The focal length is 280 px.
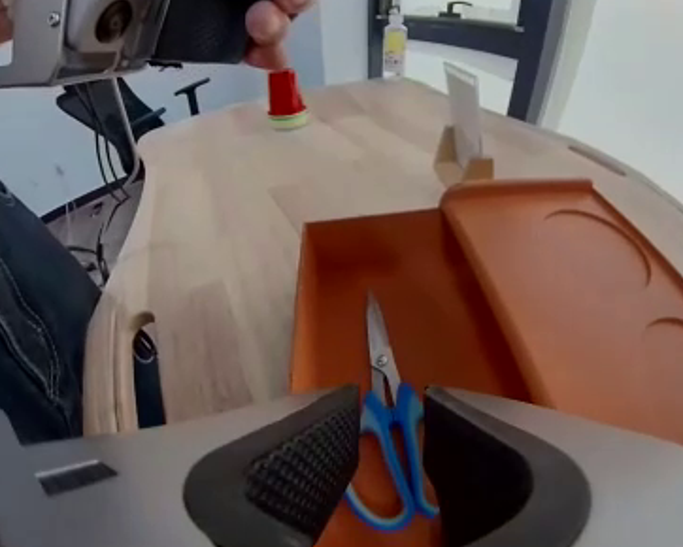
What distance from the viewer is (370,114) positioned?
0.500 meters

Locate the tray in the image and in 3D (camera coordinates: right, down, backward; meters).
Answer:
[349, 281], at (0.006, 0.007, -0.220)

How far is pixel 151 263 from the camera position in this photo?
27.5 centimetres

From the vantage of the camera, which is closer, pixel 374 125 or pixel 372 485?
pixel 372 485

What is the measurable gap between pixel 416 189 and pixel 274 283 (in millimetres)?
191

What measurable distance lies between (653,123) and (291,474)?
93.2cm

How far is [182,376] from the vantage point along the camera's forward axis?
0.634ft

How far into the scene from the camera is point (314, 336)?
0.598ft

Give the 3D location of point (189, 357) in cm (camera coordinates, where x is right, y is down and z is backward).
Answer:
(-11.2, 6.2, -20.3)

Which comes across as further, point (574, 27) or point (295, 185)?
point (574, 27)

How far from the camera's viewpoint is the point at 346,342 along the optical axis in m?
0.191

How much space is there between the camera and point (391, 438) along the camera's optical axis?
0.486 ft

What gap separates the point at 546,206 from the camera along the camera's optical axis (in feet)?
0.558

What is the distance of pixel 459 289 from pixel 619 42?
2.749 ft

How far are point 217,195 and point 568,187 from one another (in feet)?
1.233

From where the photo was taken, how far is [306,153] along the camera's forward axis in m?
0.397

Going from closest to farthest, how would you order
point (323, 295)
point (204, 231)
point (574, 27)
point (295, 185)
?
point (323, 295), point (204, 231), point (295, 185), point (574, 27)

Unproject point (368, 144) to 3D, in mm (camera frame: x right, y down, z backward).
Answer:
(37, -196, -406)
